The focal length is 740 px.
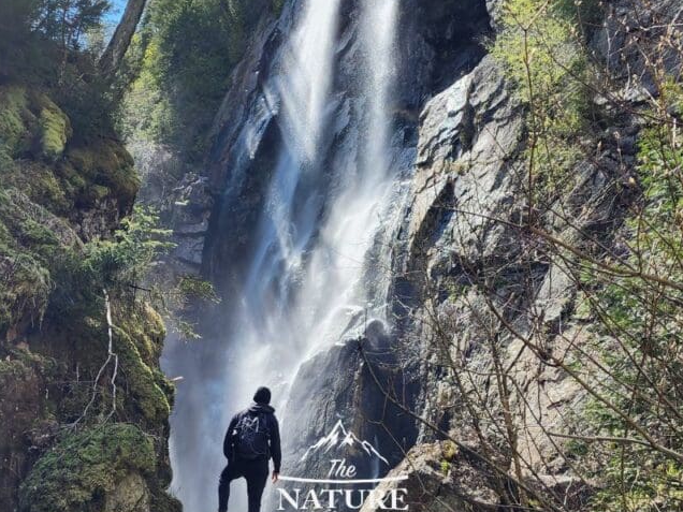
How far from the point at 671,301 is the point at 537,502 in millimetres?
1186

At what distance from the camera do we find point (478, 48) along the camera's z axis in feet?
58.0

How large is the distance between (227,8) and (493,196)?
1857 cm

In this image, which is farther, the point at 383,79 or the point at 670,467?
the point at 383,79

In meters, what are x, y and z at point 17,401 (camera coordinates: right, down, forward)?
(-3.26, 1.47, 7.61)

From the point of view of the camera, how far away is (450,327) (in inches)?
168

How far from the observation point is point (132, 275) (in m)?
9.69

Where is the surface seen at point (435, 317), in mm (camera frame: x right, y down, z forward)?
(365, 237, 2885)

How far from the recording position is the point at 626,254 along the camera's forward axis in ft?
25.1

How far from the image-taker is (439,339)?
2.76m

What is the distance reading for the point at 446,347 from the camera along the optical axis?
2.69 metres

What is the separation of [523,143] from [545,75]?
125cm

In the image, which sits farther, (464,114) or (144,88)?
(144,88)

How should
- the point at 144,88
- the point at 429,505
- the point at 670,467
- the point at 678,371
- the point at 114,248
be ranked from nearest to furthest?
1. the point at 678,371
2. the point at 670,467
3. the point at 429,505
4. the point at 114,248
5. the point at 144,88

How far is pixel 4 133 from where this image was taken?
9901 mm

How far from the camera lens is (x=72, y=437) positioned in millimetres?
7533

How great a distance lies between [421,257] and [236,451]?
3.32 metres

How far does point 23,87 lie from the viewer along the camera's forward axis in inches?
432

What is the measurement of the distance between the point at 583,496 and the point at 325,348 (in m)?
9.14

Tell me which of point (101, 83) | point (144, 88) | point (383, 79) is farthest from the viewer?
point (144, 88)

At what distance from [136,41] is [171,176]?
453cm

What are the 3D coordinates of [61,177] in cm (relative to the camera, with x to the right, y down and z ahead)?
(-411, -115, 1102)

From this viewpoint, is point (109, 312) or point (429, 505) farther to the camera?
point (109, 312)
